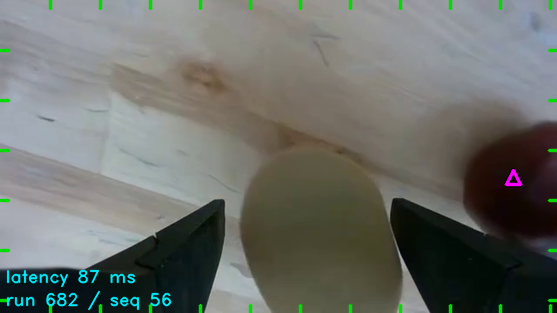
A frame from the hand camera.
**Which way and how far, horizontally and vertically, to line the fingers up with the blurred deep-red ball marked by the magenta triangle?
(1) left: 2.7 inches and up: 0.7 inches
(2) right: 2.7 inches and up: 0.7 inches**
2

